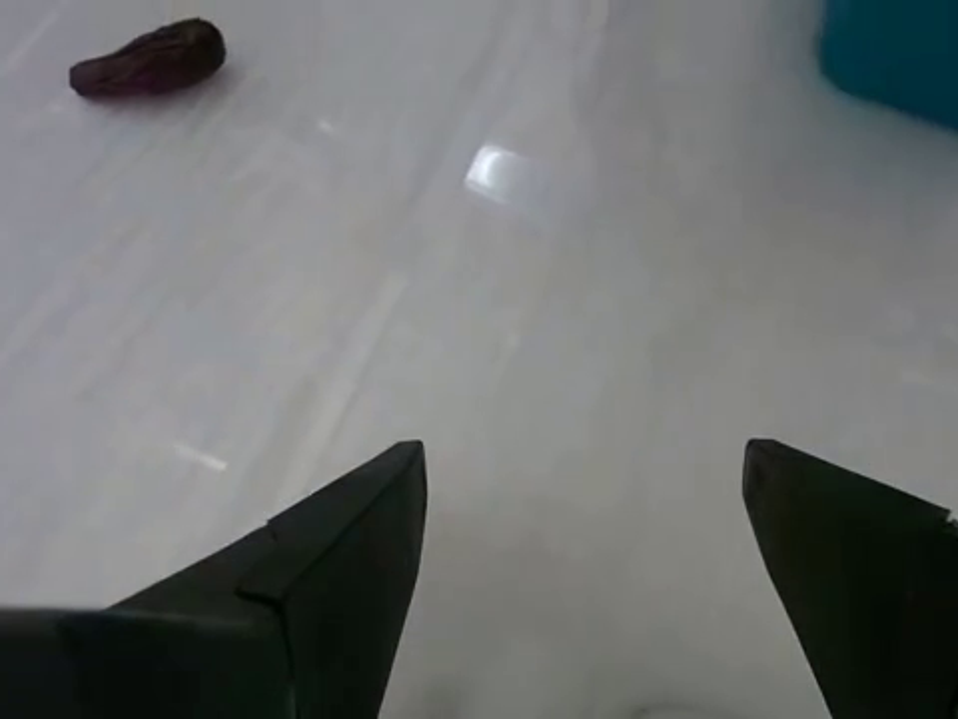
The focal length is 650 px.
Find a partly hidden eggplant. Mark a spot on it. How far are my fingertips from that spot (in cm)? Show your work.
Where the fingertips would meet: pixel (584, 479), depth ≈ 11.0 cm
Partly hidden eggplant: pixel (174, 56), depth ≈ 24.3 cm
Ahead = object depth - fingertip depth = 24.3 - 11.0 = 13.3 cm
Right of the fingertips ≈ -14.3 cm
Down from the fingertips ≈ -13.6 cm
Total distance = sqrt(ahead^2 + right^2 + down^2) = sqrt(13.3^2 + (-14.3)^2 + (-13.6)^2) = 23.8 cm
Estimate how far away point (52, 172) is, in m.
0.241
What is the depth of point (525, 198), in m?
0.265
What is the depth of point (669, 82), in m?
0.290
